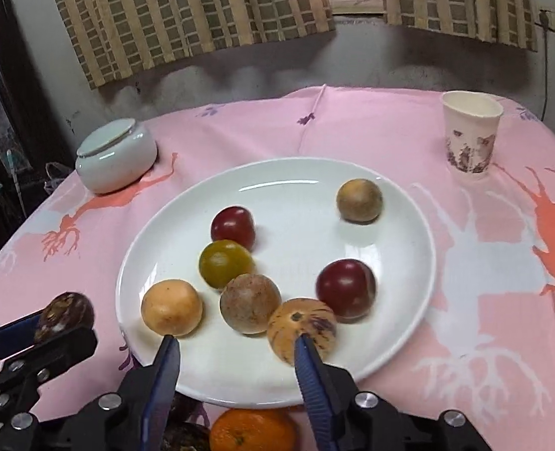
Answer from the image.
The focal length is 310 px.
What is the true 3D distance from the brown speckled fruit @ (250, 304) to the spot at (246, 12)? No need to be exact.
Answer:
About 79 centimeters
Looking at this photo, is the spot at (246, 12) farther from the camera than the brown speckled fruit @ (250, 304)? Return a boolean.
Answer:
True
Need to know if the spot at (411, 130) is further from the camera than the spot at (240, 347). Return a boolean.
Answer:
True
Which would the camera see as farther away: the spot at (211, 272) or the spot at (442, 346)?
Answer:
The spot at (211, 272)
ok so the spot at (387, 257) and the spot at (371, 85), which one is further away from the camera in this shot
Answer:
The spot at (371, 85)
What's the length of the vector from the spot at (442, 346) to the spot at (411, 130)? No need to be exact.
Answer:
About 30 centimeters
